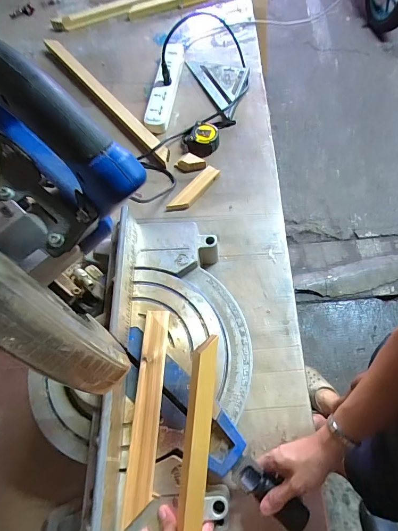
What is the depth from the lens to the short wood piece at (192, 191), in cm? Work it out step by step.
Edge pixels: (169, 211), (214, 168)
True size across the line of sight ≈ 13.6 cm
Size in pixels = √((214 − 169)² + (211 − 168)²) = 62 px
Focal length ≈ 330 px
Distance = focal length × true size ÷ size in pixels = 330 × 13.6 ÷ 62 = 72.4 cm
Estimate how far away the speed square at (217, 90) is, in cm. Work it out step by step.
Edge pixels: (187, 69), (249, 69)
True size across the line of sight ≈ 16.0 cm
Size in pixels = 249 − 187 = 62 px
Distance = focal length × true size ÷ size in pixels = 330 × 16.0 ÷ 62 = 85.2 cm
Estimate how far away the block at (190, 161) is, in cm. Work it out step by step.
Edge pixels: (174, 164), (207, 164)
True size across the line of sight ≈ 7.4 cm
Size in pixels = 207 − 174 = 33 px
Distance = focal length × true size ÷ size in pixels = 330 × 7.4 ÷ 33 = 74.0 cm
